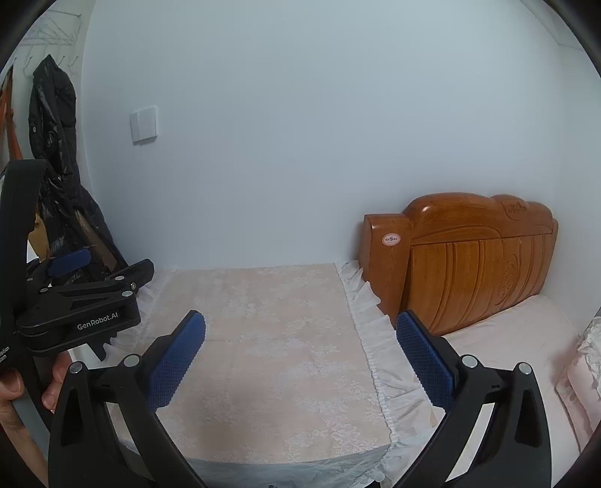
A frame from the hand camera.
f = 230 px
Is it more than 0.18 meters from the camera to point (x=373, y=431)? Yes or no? yes
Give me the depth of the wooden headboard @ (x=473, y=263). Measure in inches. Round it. 27 inches
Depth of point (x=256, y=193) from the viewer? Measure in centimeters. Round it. 63 centimeters
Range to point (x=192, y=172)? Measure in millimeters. 572 millimeters
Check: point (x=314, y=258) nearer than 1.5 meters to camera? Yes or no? yes
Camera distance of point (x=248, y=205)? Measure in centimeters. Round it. 64 centimeters
